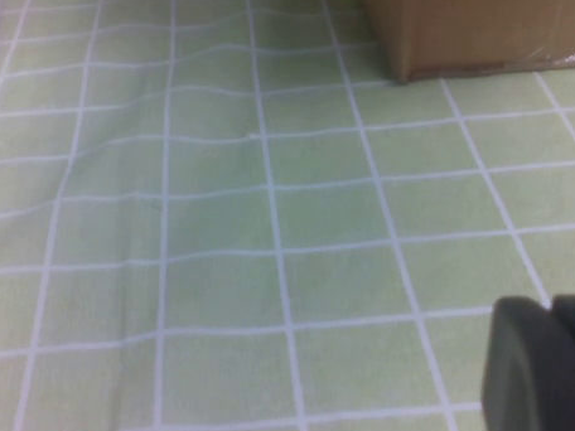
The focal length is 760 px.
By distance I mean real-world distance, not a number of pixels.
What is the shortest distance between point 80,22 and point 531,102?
26.7 centimetres

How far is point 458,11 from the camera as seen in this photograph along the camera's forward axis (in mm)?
368

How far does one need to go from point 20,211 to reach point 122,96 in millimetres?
93

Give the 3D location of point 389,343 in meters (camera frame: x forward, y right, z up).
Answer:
(0.268, 0.035, -0.045)

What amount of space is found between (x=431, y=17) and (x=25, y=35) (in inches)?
9.46

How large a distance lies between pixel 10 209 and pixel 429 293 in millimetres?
185

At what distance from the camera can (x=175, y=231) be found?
12.52 inches

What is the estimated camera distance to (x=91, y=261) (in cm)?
30.9

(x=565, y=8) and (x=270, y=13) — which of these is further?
(x=270, y=13)

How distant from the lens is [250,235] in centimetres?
31.4

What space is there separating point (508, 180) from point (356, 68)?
11.3 cm

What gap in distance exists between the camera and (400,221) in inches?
12.40

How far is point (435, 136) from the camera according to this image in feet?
1.168

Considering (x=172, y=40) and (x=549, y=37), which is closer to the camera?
(x=549, y=37)

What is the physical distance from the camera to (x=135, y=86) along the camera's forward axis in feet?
1.319

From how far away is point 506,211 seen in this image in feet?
1.036

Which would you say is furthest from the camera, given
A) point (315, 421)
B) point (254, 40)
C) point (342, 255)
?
point (254, 40)

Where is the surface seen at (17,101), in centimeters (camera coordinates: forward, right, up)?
(39.8, -14.3, 6.1)

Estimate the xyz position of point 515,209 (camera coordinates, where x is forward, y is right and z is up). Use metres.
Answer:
(0.316, 0.092, 0.002)

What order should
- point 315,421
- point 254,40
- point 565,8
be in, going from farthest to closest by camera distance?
point 254,40 > point 565,8 > point 315,421

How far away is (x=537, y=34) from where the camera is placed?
38.0cm

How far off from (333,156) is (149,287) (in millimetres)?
108

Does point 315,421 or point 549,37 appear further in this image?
point 549,37
